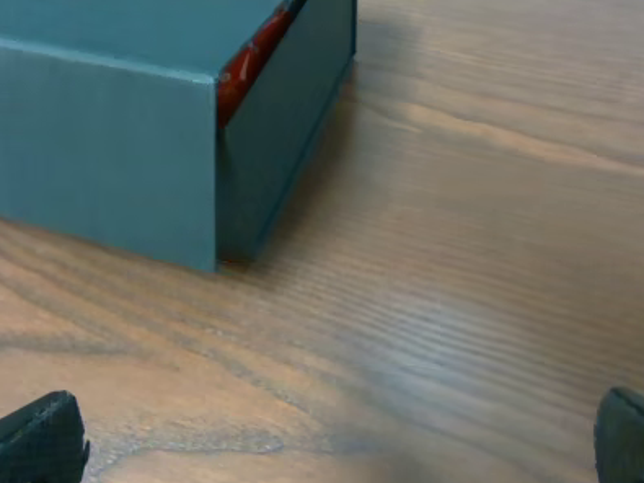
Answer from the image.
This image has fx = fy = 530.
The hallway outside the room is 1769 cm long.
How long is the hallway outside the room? The hallway outside the room is 1769 cm long.
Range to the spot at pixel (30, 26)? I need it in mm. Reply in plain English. That's 201 mm.
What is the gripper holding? The gripper isn't holding anything.
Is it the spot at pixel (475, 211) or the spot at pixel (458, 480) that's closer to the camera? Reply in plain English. Closer: the spot at pixel (458, 480)
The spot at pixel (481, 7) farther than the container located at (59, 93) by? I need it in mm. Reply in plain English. That's about 199 mm.
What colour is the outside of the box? Dark blue-green
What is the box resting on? The box is resting on a wooden surface.
